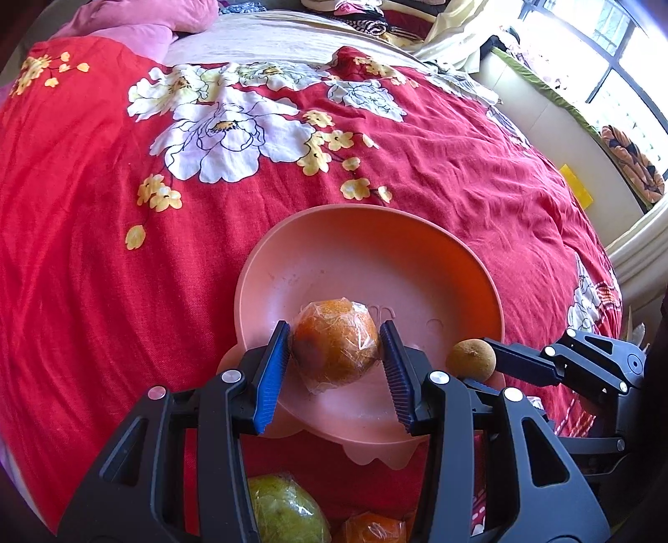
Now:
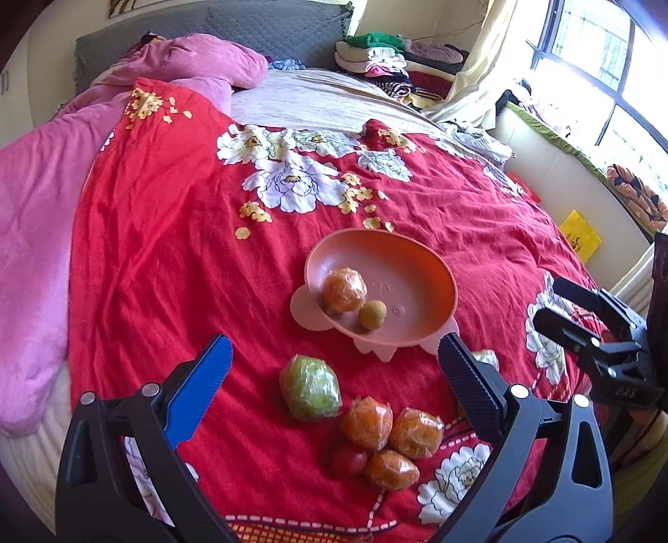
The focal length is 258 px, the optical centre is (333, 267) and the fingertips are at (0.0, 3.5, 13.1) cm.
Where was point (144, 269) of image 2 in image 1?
[30, 318]
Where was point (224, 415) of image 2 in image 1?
out of view
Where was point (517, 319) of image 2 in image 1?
[559, 332]
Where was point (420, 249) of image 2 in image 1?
[444, 238]
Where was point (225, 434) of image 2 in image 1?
out of view
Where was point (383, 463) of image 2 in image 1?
out of view
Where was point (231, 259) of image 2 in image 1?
[115, 296]
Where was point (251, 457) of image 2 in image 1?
out of view
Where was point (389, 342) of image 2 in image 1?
[405, 438]
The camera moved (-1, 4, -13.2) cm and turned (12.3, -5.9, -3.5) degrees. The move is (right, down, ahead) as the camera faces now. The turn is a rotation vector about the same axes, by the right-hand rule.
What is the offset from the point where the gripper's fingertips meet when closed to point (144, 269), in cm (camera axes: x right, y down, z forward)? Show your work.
Same point in image 1: (30, 318)
Lens distortion: too large to triangulate
Depth by eye ≈ 22.6 cm
Right of the camera ≈ -20.6 cm
Down from the camera ≈ 0.3 cm
Offset = (right, down, depth) − fingertips = (-20.6, 0.3, 22.6) − (0.0, 3.5, 13.1) = (-20.6, -3.2, 9.5) cm
Is that point where the fingertips would close? no
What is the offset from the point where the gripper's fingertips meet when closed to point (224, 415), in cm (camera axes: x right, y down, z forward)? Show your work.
Same point in image 1: out of view, so can't triangulate
Depth by eye ≈ 15.7 cm
Right of the camera ≈ -8.1 cm
Down from the camera ≈ 11.1 cm
Offset = (right, down, depth) − fingertips = (-8.1, 11.1, 15.7) − (0.0, 3.5, 13.1) = (-8.1, 7.6, 2.6) cm
Is that point where the fingertips would close? no
